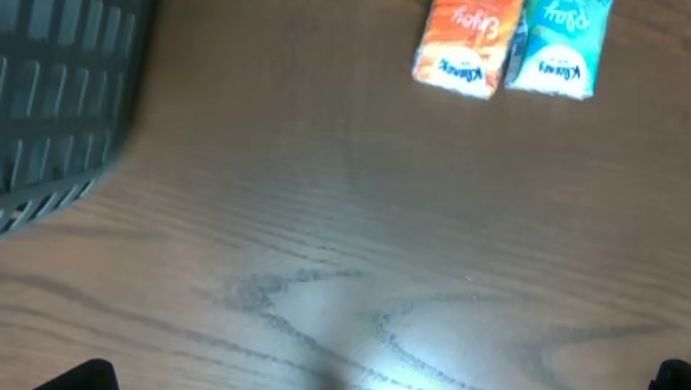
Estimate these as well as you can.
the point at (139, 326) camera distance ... 0.41 m
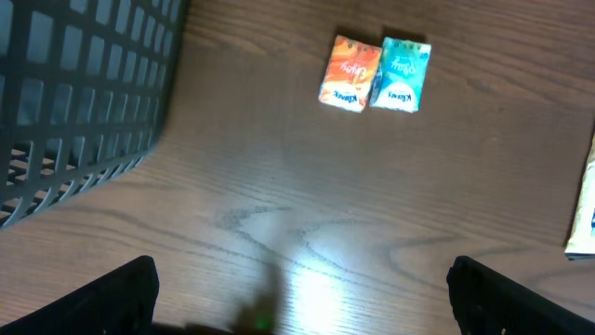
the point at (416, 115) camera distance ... 0.36 m
